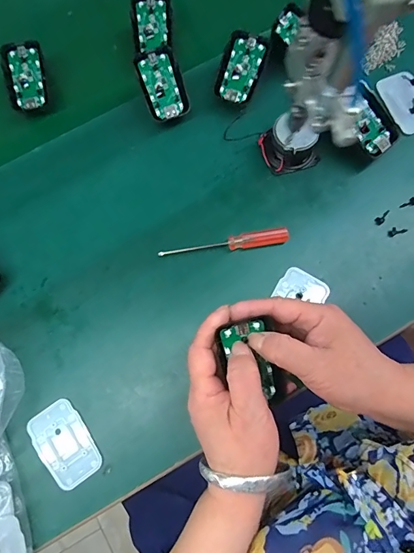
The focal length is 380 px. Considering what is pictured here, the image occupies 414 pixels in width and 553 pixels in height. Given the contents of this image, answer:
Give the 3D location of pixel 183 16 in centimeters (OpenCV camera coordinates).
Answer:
(-3.4, -37.3, 56.1)

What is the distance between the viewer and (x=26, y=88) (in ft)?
1.358

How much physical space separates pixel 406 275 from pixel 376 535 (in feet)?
0.798

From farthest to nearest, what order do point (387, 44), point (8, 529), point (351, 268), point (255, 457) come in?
point (387, 44) > point (351, 268) > point (8, 529) > point (255, 457)

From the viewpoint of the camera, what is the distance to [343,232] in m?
0.388

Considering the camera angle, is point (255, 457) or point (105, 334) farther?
point (105, 334)

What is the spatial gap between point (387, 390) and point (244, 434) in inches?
3.91

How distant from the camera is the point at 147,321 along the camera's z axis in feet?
1.201

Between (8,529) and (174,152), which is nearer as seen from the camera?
(8,529)

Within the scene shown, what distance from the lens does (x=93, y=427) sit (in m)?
0.338

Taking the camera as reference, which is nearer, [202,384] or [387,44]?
[202,384]

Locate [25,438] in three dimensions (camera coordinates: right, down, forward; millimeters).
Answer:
(-162, 145, 332)

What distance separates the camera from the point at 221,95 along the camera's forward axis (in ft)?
1.341

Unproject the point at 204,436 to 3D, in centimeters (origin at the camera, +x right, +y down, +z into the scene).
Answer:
(-0.2, 10.9, 26.0)

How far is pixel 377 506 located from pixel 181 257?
25.1 cm

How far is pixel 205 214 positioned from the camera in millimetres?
396

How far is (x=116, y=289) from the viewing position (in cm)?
37.4

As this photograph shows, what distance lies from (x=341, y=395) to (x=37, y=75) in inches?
17.04

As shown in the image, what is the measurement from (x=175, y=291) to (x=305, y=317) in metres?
0.139

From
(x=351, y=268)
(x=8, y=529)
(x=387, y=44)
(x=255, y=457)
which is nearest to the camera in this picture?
(x=255, y=457)

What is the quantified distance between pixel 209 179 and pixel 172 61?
127 millimetres

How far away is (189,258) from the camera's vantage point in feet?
1.251

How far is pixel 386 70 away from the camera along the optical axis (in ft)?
1.440
